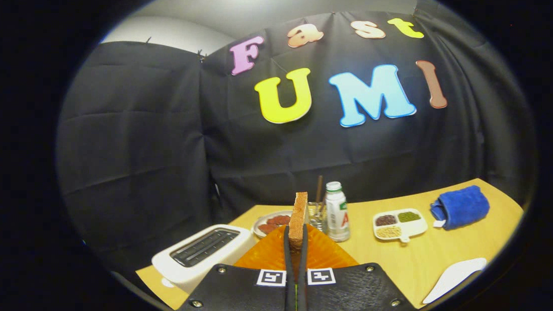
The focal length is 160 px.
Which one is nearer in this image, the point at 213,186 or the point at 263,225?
the point at 263,225

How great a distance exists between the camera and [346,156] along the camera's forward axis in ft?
2.186

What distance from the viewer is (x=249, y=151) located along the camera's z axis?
2.919ft

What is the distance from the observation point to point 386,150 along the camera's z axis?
0.588 m

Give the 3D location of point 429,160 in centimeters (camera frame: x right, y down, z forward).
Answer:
(66.8, 1.7, 49.0)

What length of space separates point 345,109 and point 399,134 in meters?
0.276

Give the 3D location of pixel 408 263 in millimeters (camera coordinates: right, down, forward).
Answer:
(271, 267, 182)

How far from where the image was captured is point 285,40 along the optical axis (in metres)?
0.783

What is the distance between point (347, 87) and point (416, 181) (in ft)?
1.921

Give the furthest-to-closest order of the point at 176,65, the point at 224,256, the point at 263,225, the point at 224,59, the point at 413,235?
the point at 224,59, the point at 176,65, the point at 263,225, the point at 413,235, the point at 224,256

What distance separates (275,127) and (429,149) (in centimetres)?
75.2

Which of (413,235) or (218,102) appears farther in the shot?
(218,102)

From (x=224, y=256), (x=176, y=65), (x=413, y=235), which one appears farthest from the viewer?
(x=176, y=65)

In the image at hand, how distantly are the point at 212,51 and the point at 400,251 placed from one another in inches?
72.84

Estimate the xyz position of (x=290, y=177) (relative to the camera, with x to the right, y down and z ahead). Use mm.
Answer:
(67, 121, 784)

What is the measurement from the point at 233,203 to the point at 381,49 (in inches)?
52.10

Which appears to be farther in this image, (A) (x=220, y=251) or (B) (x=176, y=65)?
(B) (x=176, y=65)

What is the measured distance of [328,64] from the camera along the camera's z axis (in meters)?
0.678

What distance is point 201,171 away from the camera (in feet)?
3.194

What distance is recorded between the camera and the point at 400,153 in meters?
0.557

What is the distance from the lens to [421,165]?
51.2 cm

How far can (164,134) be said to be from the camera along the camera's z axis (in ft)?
2.492

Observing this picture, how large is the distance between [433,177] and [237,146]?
103.7cm
